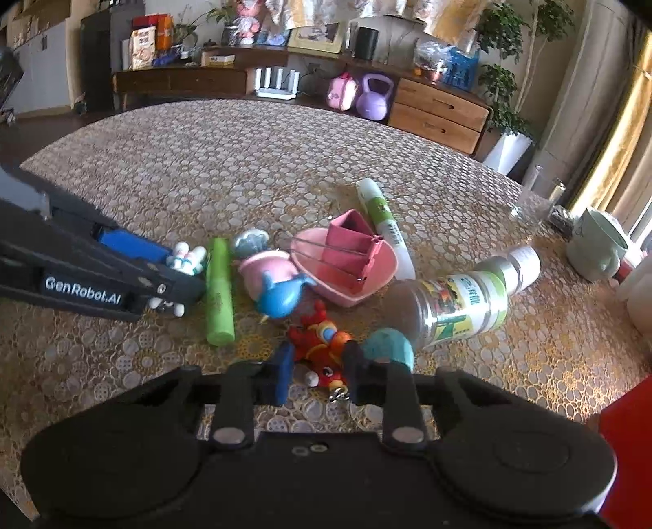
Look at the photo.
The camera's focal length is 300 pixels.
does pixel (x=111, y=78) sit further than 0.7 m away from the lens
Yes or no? yes
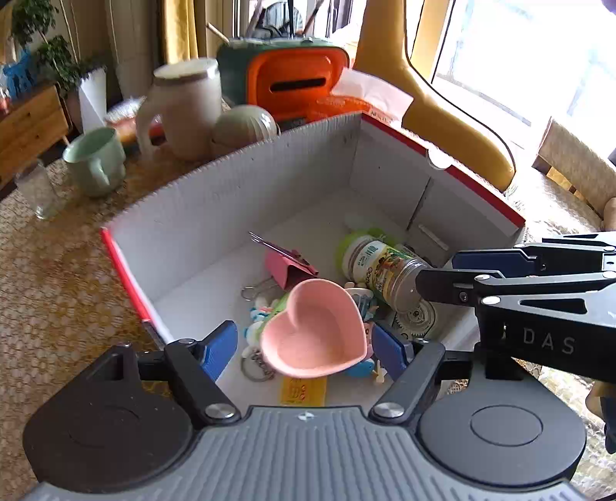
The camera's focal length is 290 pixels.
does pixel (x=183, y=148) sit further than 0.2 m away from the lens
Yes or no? yes
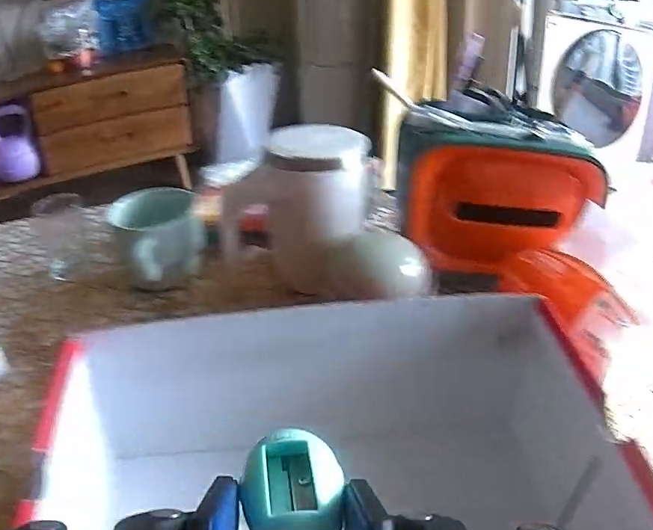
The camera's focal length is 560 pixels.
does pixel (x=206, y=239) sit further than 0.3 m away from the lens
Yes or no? yes
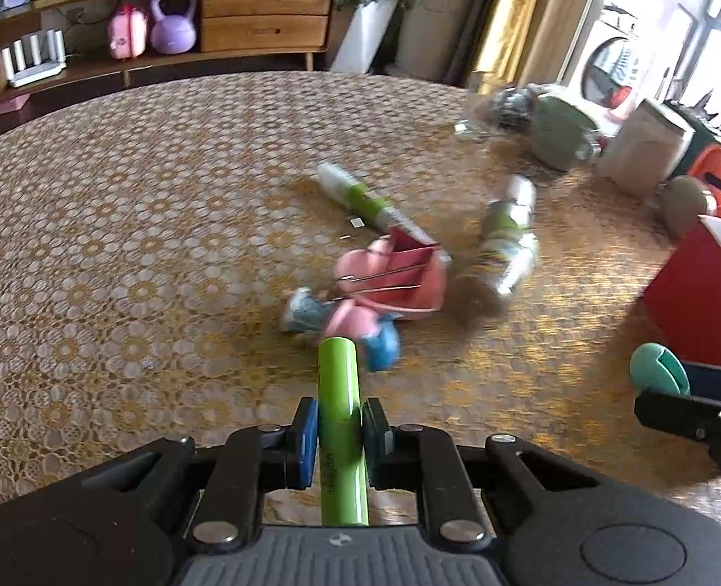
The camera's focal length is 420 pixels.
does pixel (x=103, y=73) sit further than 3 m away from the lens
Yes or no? no
